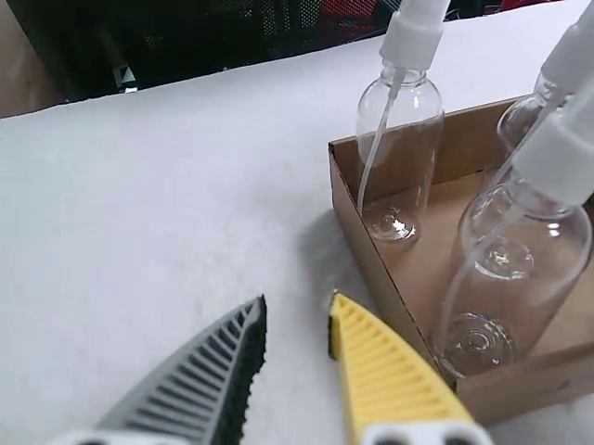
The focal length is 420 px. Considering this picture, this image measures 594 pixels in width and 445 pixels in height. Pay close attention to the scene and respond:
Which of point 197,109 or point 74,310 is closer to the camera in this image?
point 74,310

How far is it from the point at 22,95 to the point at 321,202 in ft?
1.616

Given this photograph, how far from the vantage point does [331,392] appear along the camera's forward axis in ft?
0.722

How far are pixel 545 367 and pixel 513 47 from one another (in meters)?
0.349

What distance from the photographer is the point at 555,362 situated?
15.6cm

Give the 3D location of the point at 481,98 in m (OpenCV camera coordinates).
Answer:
(0.162, -0.103, 0.358)

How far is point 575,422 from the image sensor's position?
206 mm

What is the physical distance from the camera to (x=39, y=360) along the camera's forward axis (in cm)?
23.6

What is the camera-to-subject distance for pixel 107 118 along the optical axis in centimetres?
36.8

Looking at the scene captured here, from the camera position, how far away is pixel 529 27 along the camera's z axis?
421 millimetres

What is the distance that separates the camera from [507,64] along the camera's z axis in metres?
0.387

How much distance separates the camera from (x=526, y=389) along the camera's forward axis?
0.566 feet

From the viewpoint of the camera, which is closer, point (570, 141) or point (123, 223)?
point (570, 141)

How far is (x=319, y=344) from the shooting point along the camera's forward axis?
9.21 inches

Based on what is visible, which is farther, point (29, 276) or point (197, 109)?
point (197, 109)

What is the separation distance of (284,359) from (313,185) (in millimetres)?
128

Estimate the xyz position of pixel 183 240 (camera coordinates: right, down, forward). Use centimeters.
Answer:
(-7.2, 1.4, 28.2)

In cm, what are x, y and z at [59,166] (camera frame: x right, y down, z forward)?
(-18.3, -4.3, 33.6)

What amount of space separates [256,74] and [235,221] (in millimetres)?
178

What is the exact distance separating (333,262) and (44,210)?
21.3cm

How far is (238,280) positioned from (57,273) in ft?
0.382

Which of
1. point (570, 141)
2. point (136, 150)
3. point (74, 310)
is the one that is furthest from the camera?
point (136, 150)

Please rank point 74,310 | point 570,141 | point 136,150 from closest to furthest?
point 570,141 → point 74,310 → point 136,150
